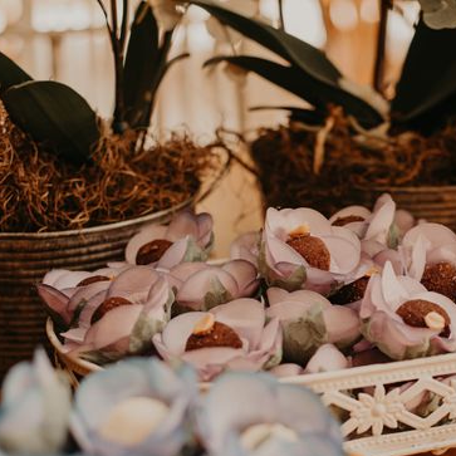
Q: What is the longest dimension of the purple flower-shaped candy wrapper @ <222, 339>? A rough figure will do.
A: approx. 57 millimeters
